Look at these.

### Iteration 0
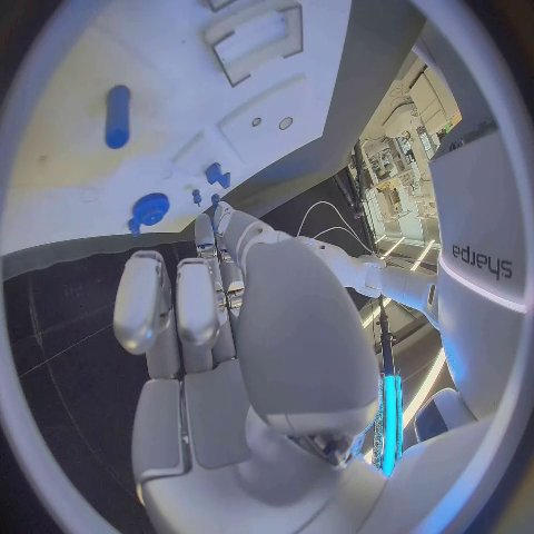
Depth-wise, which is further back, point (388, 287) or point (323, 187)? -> Out of point (388, 287) and point (323, 187), the one further from the camera is point (323, 187).
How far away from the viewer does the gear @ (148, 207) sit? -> The gear @ (148, 207) lies at roughly 182 millimeters from the camera.
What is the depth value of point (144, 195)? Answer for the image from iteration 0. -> The picture puts point (144, 195) at a depth of 171 millimeters.
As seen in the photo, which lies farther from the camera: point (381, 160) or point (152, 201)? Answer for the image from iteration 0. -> Between point (381, 160) and point (152, 201), the greater distance from the camera belongs to point (381, 160).

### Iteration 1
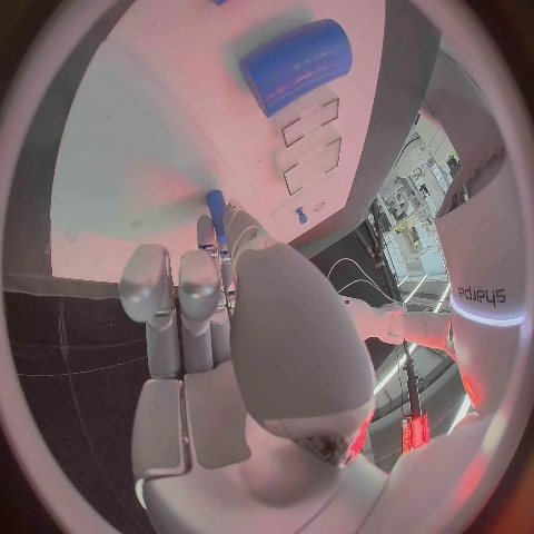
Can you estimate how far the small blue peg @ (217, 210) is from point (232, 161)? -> The distance from point (232, 161) to the small blue peg @ (217, 210) is 37 millimeters.
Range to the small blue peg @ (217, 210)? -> Measured from the camera, the small blue peg @ (217, 210) is 127 millimeters away.
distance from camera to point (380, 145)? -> The camera is separated from point (380, 145) by 175 millimeters.
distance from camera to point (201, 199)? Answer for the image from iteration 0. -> The scene depth at point (201, 199) is 230 millimeters.

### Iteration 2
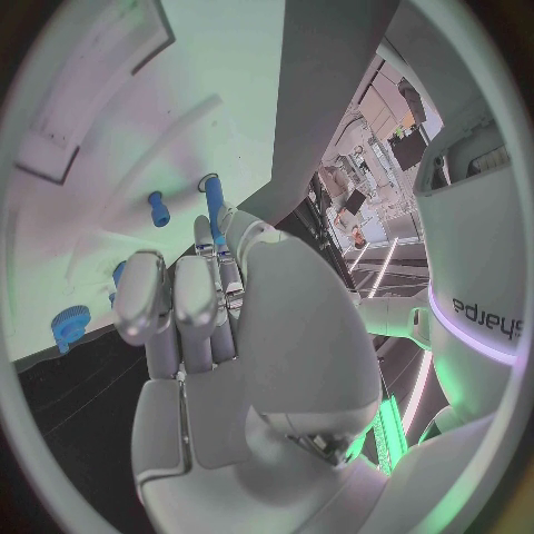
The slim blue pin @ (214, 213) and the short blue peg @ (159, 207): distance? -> The segment joining the slim blue pin @ (214, 213) and the short blue peg @ (159, 207) has a length of 46 millimeters.
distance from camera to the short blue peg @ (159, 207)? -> The short blue peg @ (159, 207) has a depth from the camera of 93 millimeters.
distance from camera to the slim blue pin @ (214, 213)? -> The slim blue pin @ (214, 213) lies at roughly 125 millimeters from the camera.

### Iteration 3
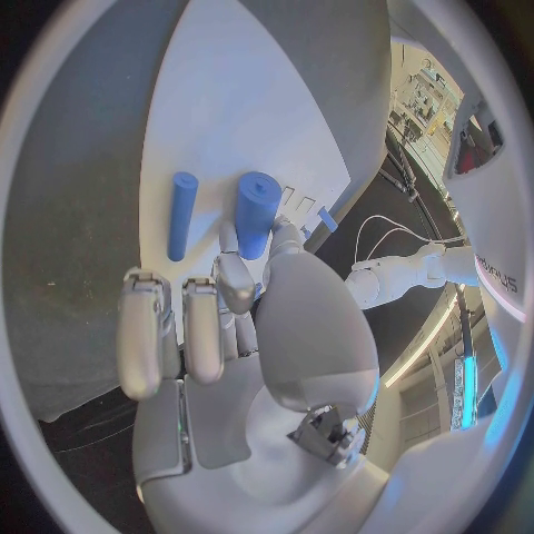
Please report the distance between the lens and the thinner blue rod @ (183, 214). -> The range from the camera to the thinner blue rod @ (183, 214) is 76 millimeters.
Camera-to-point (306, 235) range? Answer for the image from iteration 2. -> The distance from the camera to point (306, 235) is 676 millimeters.
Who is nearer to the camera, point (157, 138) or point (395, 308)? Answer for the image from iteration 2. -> Measured from the camera, the closer of point (157, 138) and point (395, 308) is point (157, 138).
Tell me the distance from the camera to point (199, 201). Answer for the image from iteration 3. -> Point (199, 201) sits 95 millimeters from the camera.
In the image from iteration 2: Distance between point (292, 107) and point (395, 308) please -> Point (395, 308) lies at a distance from point (292, 107) of about 461 millimeters.
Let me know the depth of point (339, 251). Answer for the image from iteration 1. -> Point (339, 251) sits 728 millimeters from the camera.
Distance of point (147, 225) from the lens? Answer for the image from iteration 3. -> Measured from the camera, point (147, 225) is 77 millimeters away.
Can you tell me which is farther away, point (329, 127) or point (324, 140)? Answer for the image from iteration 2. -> Between point (329, 127) and point (324, 140), the greater distance from the camera belongs to point (324, 140).
